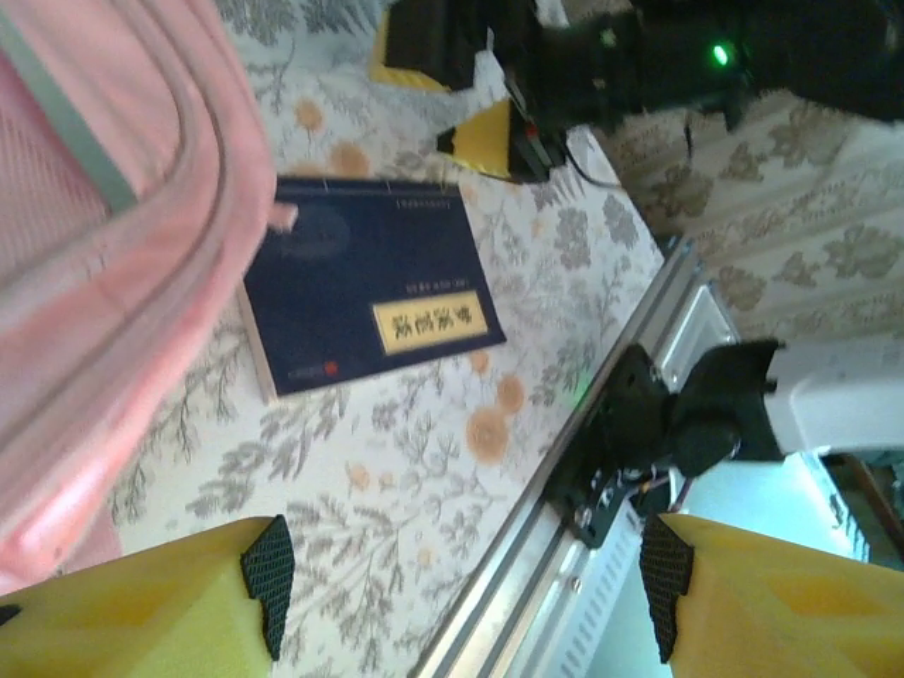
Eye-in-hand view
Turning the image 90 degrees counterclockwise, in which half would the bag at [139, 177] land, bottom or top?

bottom

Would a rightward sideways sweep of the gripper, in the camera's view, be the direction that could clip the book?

no

